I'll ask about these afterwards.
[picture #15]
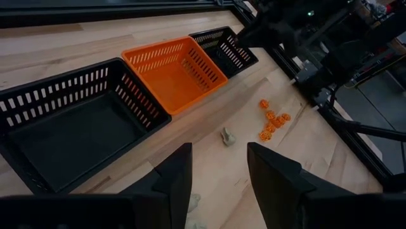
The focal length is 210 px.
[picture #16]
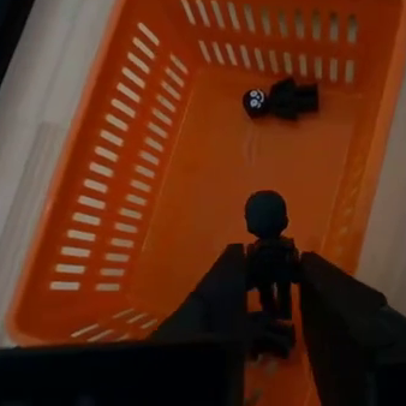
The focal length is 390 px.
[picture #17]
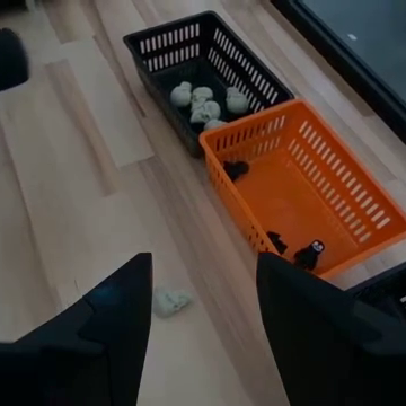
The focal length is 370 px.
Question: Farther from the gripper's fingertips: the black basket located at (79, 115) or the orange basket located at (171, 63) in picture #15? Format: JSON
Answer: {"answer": "orange basket"}

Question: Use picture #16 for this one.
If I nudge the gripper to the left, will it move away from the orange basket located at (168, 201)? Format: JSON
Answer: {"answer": false}

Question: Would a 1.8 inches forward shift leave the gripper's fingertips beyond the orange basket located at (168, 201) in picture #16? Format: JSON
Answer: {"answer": false}

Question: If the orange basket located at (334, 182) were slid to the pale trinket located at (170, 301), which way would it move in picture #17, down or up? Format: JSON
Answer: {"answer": "down"}

